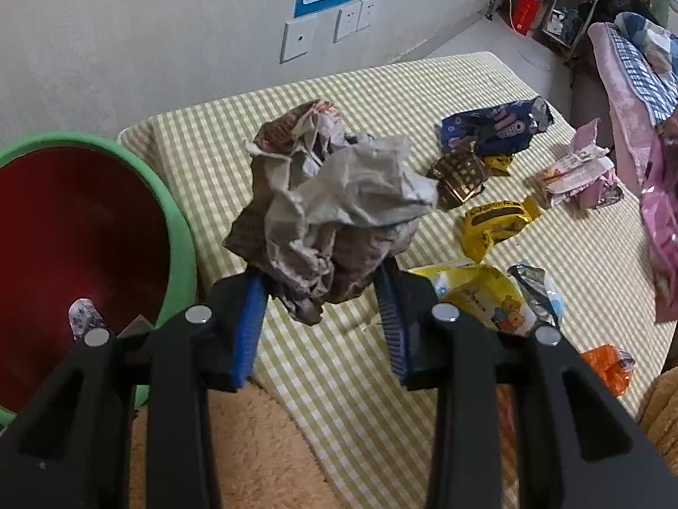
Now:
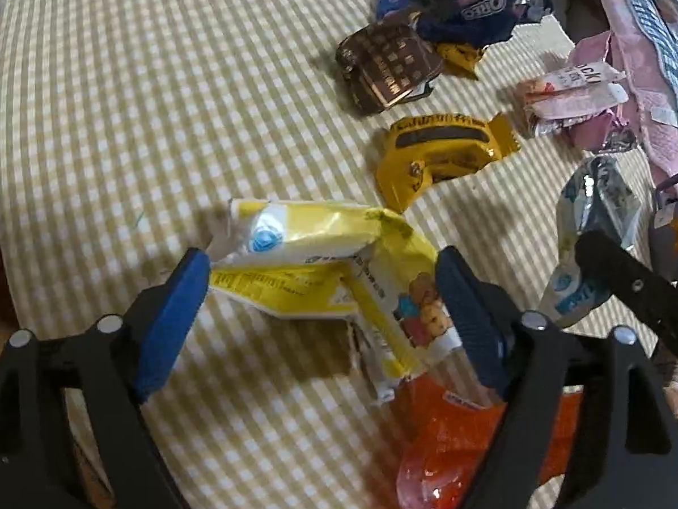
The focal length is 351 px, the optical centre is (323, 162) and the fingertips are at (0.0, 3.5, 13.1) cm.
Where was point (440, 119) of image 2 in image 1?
[494, 205]
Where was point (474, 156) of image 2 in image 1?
[517, 223]
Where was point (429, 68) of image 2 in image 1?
[484, 175]
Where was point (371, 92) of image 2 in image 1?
[453, 194]
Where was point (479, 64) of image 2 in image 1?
[510, 166]
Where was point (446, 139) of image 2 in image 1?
[500, 216]
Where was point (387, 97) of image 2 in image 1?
[463, 196]
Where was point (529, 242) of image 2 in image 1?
[556, 273]
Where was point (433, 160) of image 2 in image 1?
[494, 229]
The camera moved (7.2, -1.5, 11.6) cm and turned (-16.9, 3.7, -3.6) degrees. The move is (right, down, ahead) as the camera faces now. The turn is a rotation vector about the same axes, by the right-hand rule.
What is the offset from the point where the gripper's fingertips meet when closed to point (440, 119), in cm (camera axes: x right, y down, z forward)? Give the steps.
In image 1: (494, 205)
Lens distortion: too large to triangulate
Depth by eye ≈ 16.7 cm
Right of the camera ≈ 5.8 cm
Down from the camera ≈ -2.1 cm
From the fingertips = (right, down, depth) - fingertips = (5.8, -2.1, 16.7) - (0.0, 3.5, 13.1) = (5.8, -5.6, 3.6) cm
Between the fingers? no
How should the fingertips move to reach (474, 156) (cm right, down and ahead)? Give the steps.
In image 1: (517, 223)
Lens distortion: too large to triangulate
Depth by eye ≈ 15.9 cm
Right of the camera ≈ 7.4 cm
Down from the camera ≈ -0.3 cm
From the fingertips = (right, down, depth) - fingertips = (7.4, -0.3, 15.9) - (0.0, 3.5, 13.1) = (7.4, -3.8, 2.8) cm
Between the fingers? no
